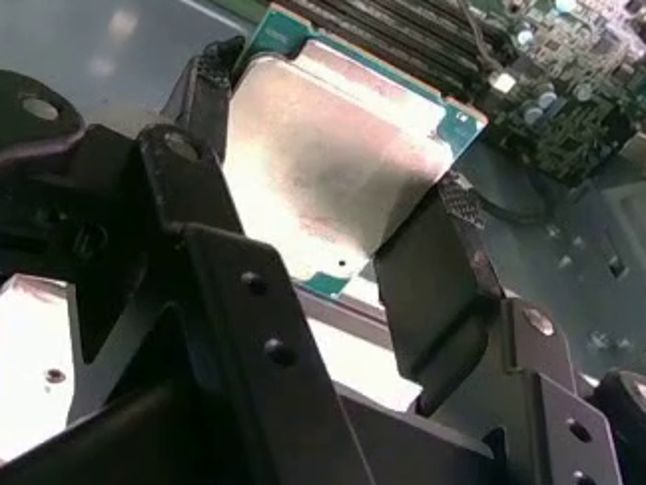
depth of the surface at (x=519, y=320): 12.4 centimeters
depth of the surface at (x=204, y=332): 8.2 centimeters
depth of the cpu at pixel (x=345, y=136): 15.0 centimeters
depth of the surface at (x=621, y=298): 28.8 centimeters
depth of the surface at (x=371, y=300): 21.9 centimeters
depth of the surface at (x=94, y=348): 10.7 centimeters
